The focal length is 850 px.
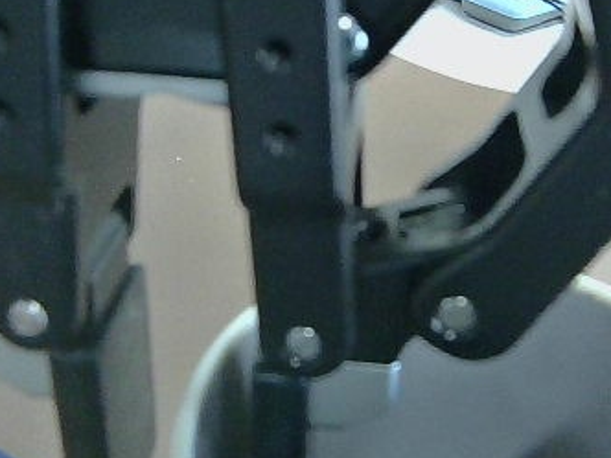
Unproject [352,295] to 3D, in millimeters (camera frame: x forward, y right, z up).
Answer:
(101, 6, -8)

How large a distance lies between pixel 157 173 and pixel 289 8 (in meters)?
0.391

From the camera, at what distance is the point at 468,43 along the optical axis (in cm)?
87.2

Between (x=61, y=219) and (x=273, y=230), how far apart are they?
2.4 centimetres

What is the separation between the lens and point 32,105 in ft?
0.294

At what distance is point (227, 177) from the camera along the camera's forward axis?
1.546ft

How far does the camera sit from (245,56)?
0.084m

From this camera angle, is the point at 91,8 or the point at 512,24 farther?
the point at 512,24

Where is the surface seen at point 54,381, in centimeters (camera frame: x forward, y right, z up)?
(11.2, -3.2, -1.9)

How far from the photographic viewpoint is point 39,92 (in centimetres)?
8.9

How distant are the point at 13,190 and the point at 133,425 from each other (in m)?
0.046

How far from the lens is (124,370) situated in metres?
0.120

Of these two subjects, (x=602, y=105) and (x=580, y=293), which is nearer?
(x=602, y=105)

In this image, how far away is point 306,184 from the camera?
91mm

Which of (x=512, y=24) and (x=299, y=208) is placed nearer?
(x=299, y=208)

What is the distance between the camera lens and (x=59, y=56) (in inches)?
3.45

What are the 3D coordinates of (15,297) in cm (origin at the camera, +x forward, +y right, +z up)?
(10.4, -3.4, -0.8)

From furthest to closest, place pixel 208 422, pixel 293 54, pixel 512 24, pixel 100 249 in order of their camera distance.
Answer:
pixel 512 24 > pixel 208 422 > pixel 100 249 > pixel 293 54

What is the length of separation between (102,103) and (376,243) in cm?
3.7

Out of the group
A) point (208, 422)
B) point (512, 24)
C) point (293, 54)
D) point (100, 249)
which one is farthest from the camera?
point (512, 24)

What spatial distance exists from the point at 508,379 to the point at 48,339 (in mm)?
89

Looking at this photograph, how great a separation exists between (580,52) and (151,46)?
0.155 ft

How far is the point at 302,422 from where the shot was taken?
11.1cm
